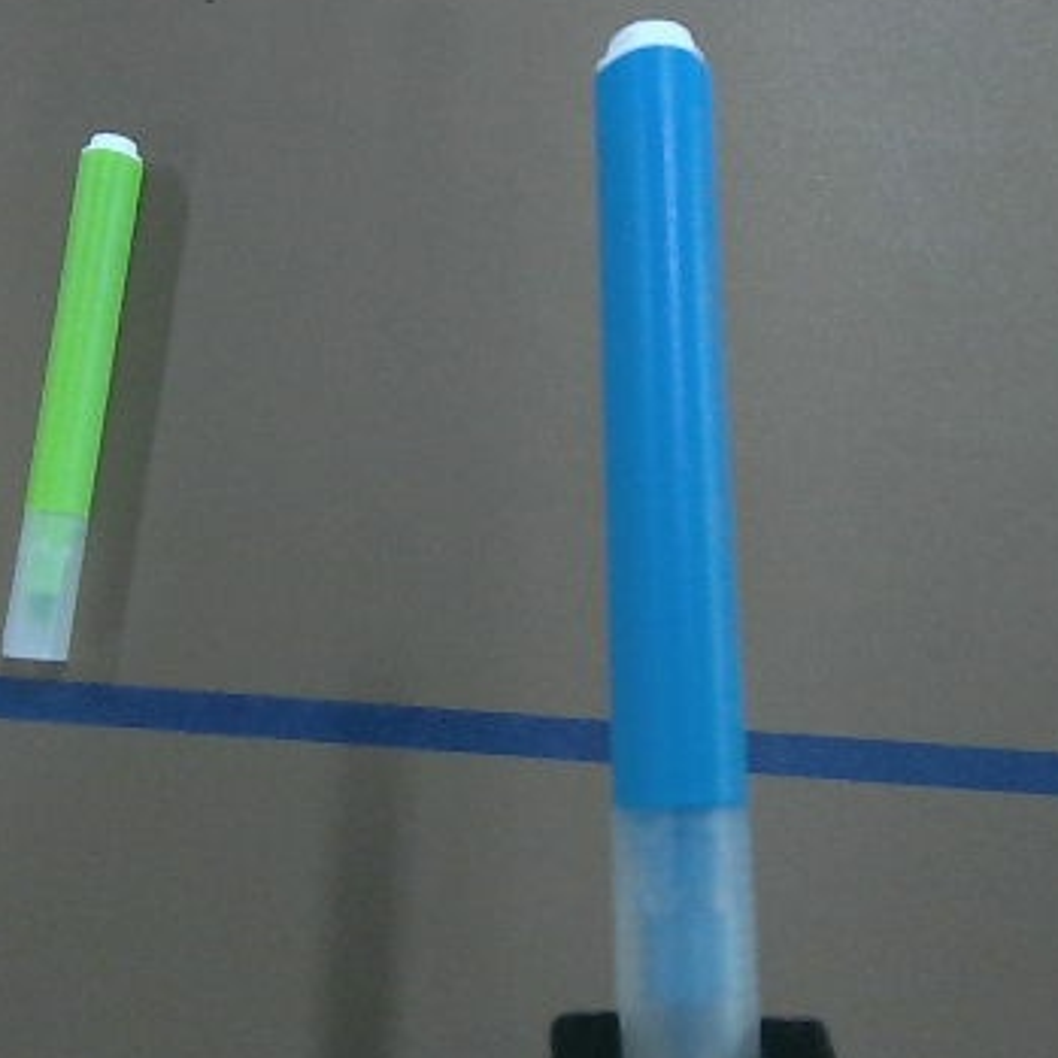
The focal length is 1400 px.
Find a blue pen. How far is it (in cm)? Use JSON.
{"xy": [683, 895], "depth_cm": 14.5}
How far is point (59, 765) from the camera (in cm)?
32.2
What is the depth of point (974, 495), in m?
0.335
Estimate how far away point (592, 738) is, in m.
0.323
